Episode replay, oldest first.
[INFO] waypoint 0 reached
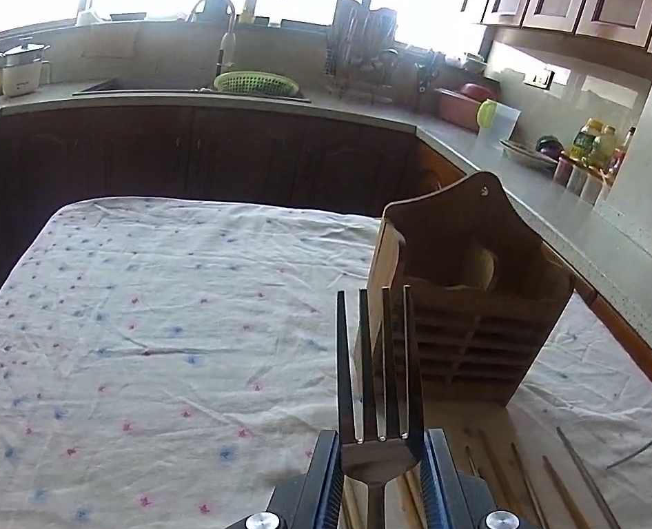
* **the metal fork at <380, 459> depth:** 0.11 m
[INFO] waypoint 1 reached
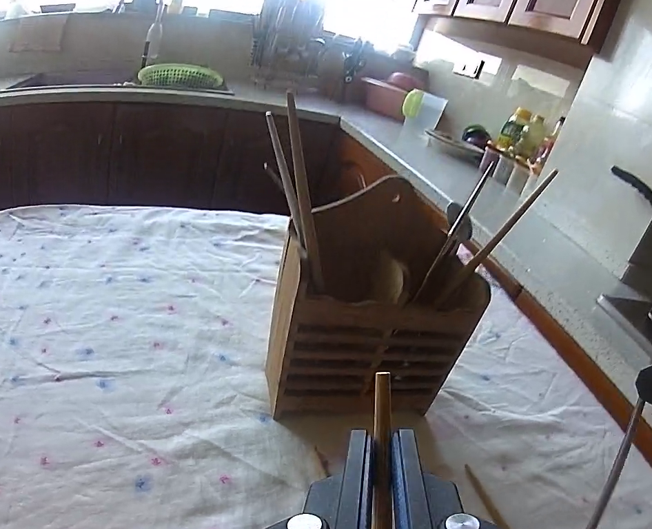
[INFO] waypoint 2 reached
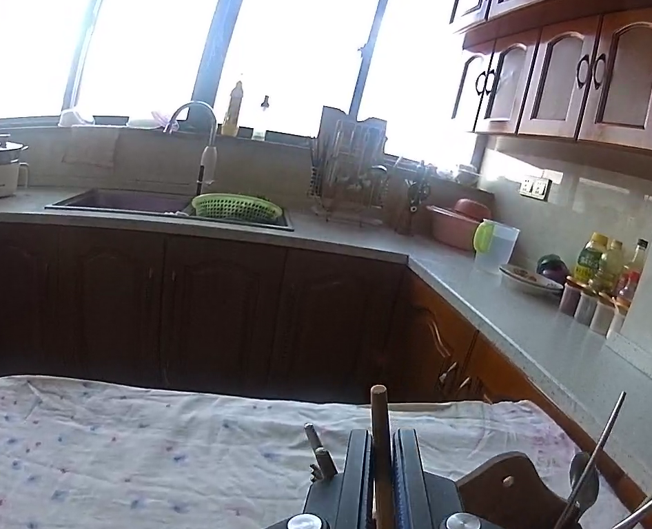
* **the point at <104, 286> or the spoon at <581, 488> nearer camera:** the spoon at <581, 488>
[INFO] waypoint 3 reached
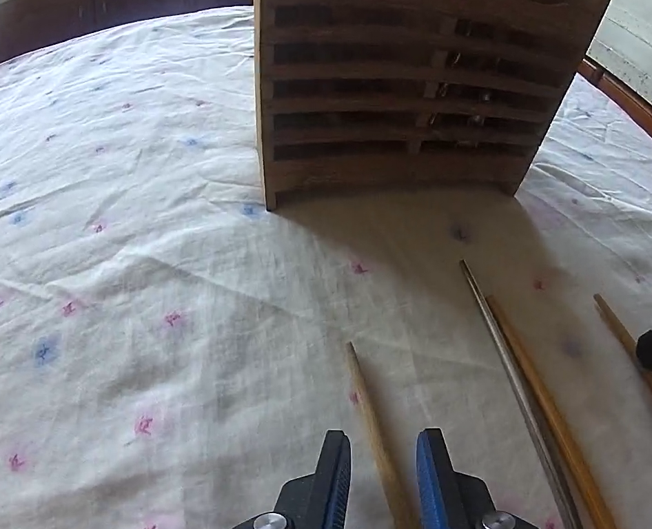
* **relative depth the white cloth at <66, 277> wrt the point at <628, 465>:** 0.04 m
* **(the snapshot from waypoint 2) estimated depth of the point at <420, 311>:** 1.13 m
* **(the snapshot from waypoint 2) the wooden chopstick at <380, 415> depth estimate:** 0.13 m
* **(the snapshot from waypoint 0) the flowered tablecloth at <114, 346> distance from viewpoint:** 0.33 m
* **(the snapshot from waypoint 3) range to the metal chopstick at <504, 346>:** 0.16 m
